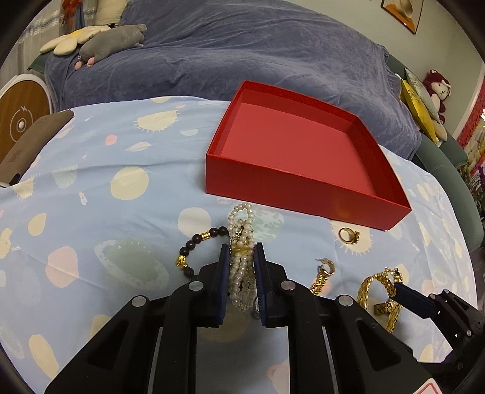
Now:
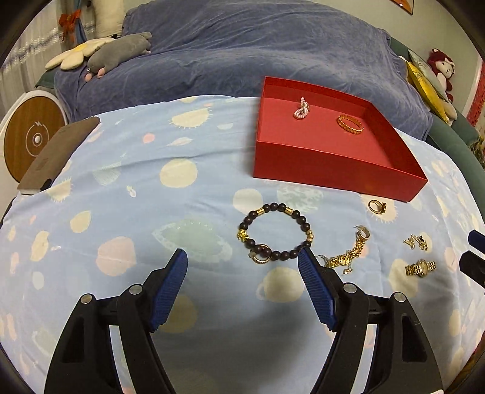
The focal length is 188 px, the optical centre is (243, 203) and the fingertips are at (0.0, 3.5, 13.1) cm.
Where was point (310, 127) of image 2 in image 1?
[285, 140]
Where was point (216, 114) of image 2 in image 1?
[184, 118]
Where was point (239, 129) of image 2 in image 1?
[203, 137]
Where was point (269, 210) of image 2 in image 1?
[216, 235]
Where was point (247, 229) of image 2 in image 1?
[187, 255]
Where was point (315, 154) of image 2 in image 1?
[277, 174]
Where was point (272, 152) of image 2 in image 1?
[226, 169]
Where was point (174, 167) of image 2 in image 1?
[125, 176]
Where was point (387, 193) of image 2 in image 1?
[363, 221]
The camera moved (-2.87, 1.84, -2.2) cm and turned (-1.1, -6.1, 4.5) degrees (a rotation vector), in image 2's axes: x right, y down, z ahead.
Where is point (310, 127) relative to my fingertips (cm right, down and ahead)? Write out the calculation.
Same point in image 1: (285, 140)
Lens distortion: too large to triangulate
Estimated depth ≈ 28.0 cm
Right of the camera ≈ 11.0 cm
Down from the camera ≈ -12.6 cm
Offset = (right, down, depth) - fingertips = (11.0, -12.6, 28.0) - (0.0, 3.5, 13.1) = (11.0, -16.1, 14.9) cm
Would the fingertips close on that exact spot? no
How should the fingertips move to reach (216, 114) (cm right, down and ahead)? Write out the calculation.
Same point in image 1: (184, 118)
Lens distortion: too large to triangulate
Estimated depth ≈ 28.6 cm
Right of the camera ≈ -4.6 cm
Down from the camera ≈ -14.8 cm
Offset = (right, down, depth) - fingertips = (-4.6, -14.8, 28.6) - (0.0, 3.5, 13.1) = (-4.6, -18.3, 15.5) cm
Would the fingertips close on that exact spot? no
